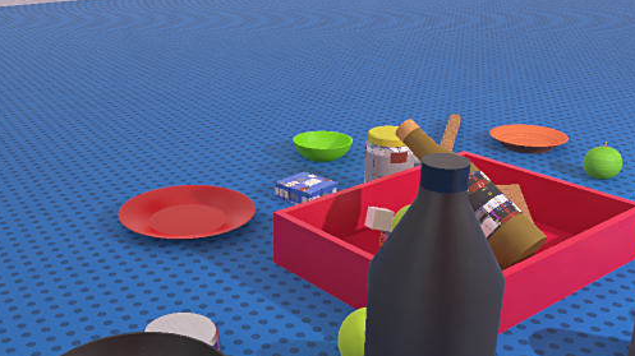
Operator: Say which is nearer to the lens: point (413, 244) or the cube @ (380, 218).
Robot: Point (413, 244)
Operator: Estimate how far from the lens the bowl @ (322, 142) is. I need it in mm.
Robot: 1457 mm
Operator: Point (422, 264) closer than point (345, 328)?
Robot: Yep
